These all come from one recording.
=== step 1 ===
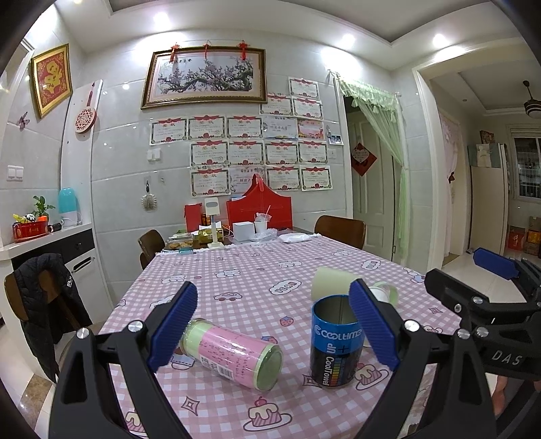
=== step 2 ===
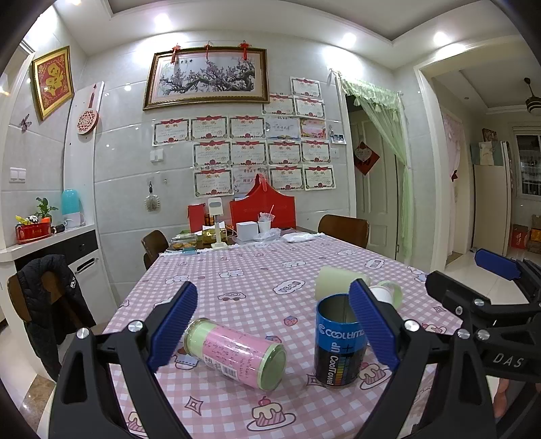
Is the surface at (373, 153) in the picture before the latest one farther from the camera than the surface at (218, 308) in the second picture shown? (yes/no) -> Yes.
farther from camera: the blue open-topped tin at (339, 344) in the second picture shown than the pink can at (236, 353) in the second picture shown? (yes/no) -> No.
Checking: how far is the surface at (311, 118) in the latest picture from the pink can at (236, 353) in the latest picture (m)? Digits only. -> 1.72
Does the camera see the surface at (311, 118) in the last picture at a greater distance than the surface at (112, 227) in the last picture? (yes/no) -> Yes.
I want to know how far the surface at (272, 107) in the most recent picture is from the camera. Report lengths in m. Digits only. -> 1.43
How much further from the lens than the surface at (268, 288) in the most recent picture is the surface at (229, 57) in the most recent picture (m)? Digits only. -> 0.74
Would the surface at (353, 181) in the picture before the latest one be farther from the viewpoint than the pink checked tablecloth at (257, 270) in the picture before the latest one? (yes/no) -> Yes.
